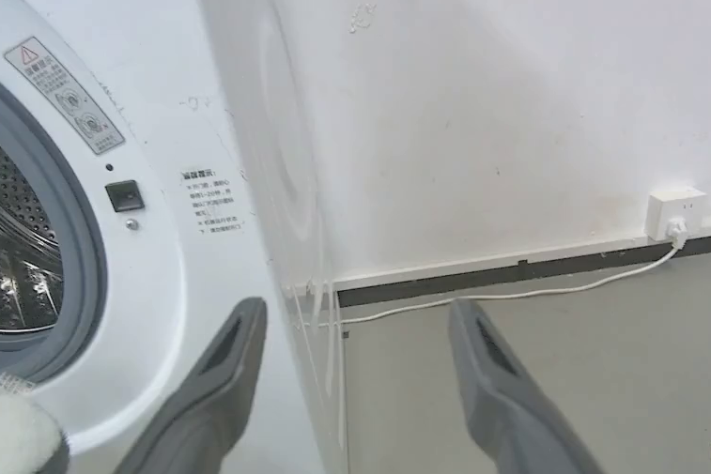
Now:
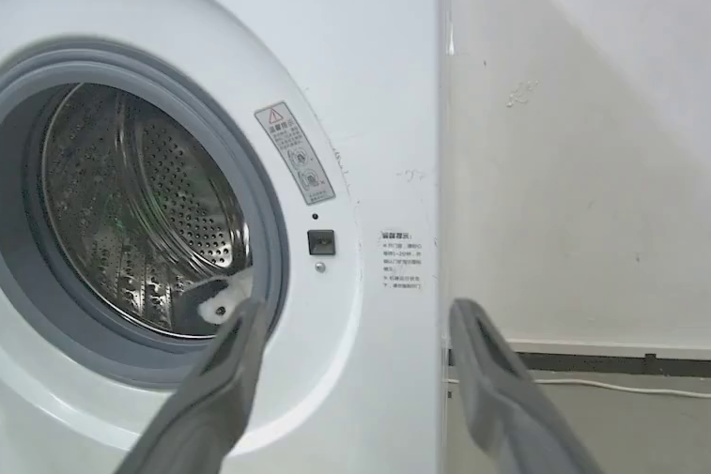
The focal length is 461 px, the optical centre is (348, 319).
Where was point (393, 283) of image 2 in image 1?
[210, 228]
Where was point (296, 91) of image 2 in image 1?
[40, 20]
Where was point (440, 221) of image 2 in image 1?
[241, 151]
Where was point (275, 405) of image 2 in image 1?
[129, 386]
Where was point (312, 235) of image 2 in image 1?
[112, 189]
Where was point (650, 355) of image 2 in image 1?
[522, 261]
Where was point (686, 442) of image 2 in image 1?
[559, 336]
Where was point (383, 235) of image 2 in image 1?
[184, 175]
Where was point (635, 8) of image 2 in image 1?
out of view
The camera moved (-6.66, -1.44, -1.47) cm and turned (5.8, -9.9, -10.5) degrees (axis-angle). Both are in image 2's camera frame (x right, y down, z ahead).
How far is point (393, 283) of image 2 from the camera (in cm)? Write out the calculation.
Match in image 1: (210, 228)
Lens distortion: small
Without the rotation = (210, 228) rotated by (-5.8, 9.9, 10.5) degrees = (308, 262)
Shift in x = 308 - 393 = -85 px
Pixels from centre = 308 - 348 = -40 px
Depth = (focal length * move right - pixels from centre * move ahead) / shift = (461 * (-6.66) - (-40) * (-1.47)) / (-85) = (-3070.26 - 58.8) / (-85) = -3129.06 / (-85) = 36.8 cm
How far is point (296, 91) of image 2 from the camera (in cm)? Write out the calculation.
Match in image 1: (40, 20)
Lens distortion: small
Without the rotation = (40, 20) rotated by (-5.8, 9.9, 10.5) degrees = (203, 66)
Shift in x = 203 - 296 = -93 px
Pixels from centre = 203 - 348 = -145 px
Depth = (focal length * move right - pixels from centre * move ahead) / shift = (461 * (-6.66) - (-145) * (-1.47)) / (-93) = (-3070.26 - 213.15) / (-93) = -3283.41 / (-93) = 35.3 cm
